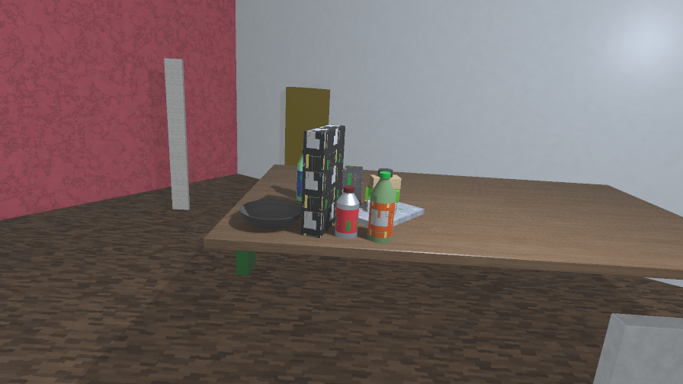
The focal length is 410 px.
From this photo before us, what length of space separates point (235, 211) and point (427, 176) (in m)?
0.974

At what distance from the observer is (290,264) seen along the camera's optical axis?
2.872 m

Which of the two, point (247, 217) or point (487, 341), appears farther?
point (487, 341)

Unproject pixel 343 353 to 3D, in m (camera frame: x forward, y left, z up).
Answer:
(1.970, -0.009, -0.774)

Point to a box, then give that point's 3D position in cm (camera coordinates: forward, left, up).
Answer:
(322, 177), at (107.1, 5.0, 3.7)

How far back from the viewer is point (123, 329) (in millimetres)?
2057

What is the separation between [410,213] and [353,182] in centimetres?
22.9

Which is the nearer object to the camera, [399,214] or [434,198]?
[399,214]

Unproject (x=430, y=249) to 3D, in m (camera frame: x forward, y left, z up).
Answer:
(1.083, -0.233, -0.151)

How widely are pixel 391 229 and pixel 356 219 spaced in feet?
0.322

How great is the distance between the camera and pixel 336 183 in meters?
1.202

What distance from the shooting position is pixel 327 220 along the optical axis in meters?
1.160

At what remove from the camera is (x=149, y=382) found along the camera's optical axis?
1.720m

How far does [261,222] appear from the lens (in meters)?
1.113

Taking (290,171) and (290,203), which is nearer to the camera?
(290,203)

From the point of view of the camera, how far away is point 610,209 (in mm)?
1555

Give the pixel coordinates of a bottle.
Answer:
(382, 210)

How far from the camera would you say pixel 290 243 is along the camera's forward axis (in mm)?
1071

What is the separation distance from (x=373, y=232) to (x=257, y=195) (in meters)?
0.542
